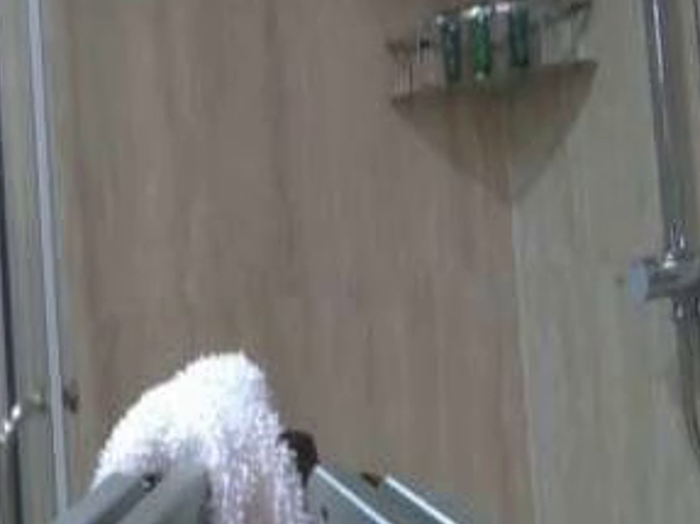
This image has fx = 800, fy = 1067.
<question>Check whether the distance from the camera to the spot at pixel (62, 20) is below 300 centimetres. Return a boolean.</question>
<answer>true</answer>
<question>Roughly how far is the spot at pixel (679, 169) from the spot at pixel (223, 240) in the actual scene? (Unit: cm) Round it.</question>
<answer>62 centimetres</answer>
<question>The spot at pixel (223, 230) — depth? (Unit: cm) Round it.</question>
<answer>121 centimetres</answer>
<question>What's the depth to the spot at pixel (113, 162)? (Unit: cm) Round it.</question>
<answer>114 centimetres</answer>
<question>Which lies at a shorter distance from the camera: the spot at pixel (679, 169) or the spot at pixel (471, 23)?</question>
<answer>the spot at pixel (679, 169)</answer>
